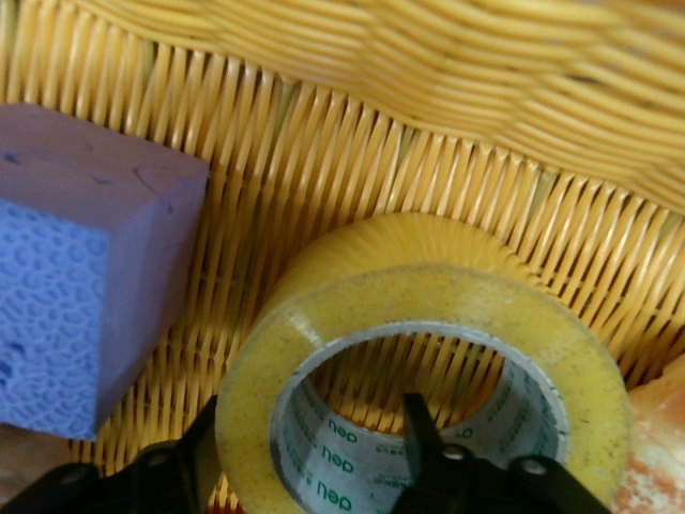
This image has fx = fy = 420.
Say the yellow basket @ (524, 120) is blown rightward. Does it drift toward the edge or the middle of the image? the edge
The yellow basket @ (524, 120) would vanish from the frame earliest under a pan in which direction, left or right? left
